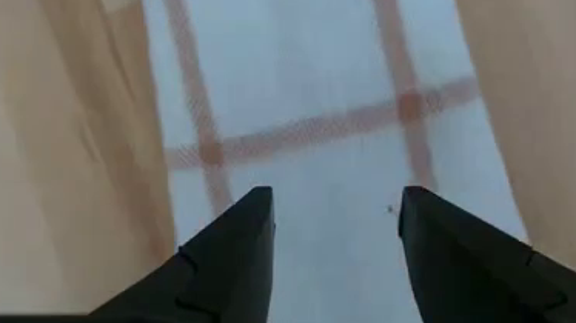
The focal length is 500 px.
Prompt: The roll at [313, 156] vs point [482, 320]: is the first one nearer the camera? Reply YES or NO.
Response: NO

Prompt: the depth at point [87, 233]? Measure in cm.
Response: Around 16.8 cm.

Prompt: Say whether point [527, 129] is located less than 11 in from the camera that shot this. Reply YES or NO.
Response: YES

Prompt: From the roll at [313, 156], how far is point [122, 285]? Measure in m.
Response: Estimated: 0.076 m.

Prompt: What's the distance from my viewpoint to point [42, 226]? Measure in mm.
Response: Around 170 mm.

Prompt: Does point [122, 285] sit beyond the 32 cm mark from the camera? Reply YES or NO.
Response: NO

